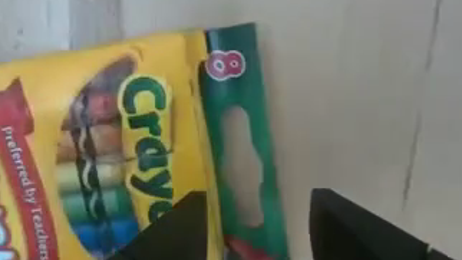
The three-part move needed to put the fingertips on the flat crayon packet at pixel (x=48, y=190) is 2 in to the left, 0 in up and 0 in forward.
